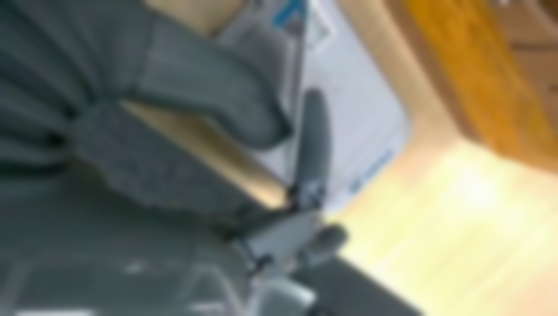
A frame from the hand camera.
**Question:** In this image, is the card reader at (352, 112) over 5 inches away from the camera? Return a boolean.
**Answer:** True

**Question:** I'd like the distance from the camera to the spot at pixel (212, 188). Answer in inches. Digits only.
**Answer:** 39.6

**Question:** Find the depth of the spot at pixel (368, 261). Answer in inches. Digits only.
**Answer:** 10.2

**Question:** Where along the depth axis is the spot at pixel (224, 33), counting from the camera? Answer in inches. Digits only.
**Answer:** 5.7

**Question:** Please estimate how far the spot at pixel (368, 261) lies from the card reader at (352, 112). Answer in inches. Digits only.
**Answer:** 5.9

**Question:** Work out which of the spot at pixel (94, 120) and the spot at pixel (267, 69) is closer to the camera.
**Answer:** spot at pixel (267, 69)

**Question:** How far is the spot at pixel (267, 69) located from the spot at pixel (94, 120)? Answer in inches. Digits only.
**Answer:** 32.3

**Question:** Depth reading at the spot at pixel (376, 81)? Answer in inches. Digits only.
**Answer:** 6.5

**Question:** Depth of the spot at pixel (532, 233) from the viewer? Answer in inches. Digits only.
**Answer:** 12.8

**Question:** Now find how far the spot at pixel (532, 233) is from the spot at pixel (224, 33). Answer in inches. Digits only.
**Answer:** 14.9

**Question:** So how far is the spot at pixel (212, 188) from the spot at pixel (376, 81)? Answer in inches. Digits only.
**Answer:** 35.2

